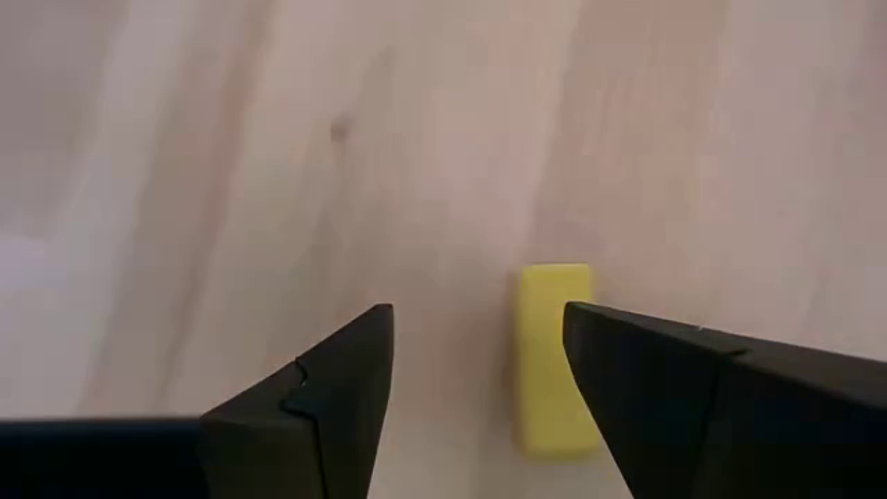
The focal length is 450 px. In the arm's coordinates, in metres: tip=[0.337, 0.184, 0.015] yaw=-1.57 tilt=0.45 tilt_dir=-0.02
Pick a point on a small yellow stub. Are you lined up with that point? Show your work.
Small yellow stub: pixel (553, 359)
Spot straight below the gripper: (477, 317)
Error right in the image: about 0.021 m
Error up in the image: about -0.012 m
Image right, in the arm's axes = (cos(yaw), sin(yaw)) = (cos(-1.57), sin(-1.57)) = (0.001, -1.000)
Image up, in the arm's axes = (-sin(yaw), cos(yaw)) = (1.000, 0.001)
Move = error right * image right + error up * image up = 0.021 * (0.001, -1.000) + (-0.012) * (1.000, 0.001) = (-0.012, -0.021) m
New position = tip + move = (0.337, 0.184) + (-0.012, -0.021) = (0.325, 0.163) m
Length of the move = sqrt((-0.012)^2 + (-0.021)^2) = 0.024 m
Lined up (within 0.02 m)? 0.024 >= 0.02, so no
